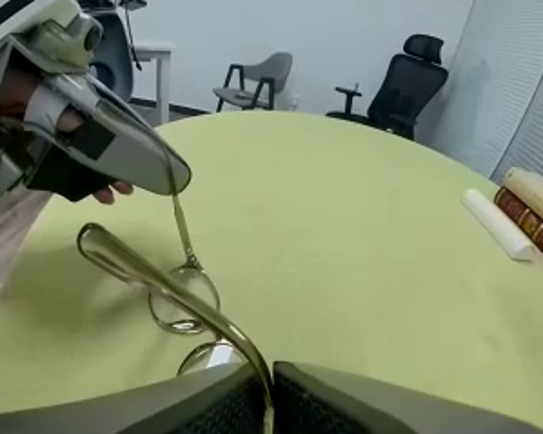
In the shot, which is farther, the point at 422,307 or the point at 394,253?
the point at 394,253

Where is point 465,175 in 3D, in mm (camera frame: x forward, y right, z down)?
(631, 512, -112)

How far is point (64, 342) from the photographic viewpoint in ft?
0.510

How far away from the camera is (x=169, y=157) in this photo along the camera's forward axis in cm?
16.6

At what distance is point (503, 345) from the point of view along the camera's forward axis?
21.4cm

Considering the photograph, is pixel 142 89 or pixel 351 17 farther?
pixel 142 89

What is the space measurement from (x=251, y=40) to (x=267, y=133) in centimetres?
221.1

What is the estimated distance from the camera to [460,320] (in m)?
0.234

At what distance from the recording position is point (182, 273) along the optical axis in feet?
0.734

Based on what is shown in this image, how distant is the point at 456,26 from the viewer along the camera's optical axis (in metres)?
1.661

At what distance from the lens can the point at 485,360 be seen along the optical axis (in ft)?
0.651

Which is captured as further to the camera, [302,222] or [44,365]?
[302,222]

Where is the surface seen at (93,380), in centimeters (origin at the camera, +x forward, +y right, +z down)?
(14.1, -11.5, 10.5)

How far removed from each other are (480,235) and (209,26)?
2729 millimetres

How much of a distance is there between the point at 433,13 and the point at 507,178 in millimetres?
2078

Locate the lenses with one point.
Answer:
(186, 318)

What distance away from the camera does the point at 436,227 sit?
37.2cm

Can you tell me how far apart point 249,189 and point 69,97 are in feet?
0.820
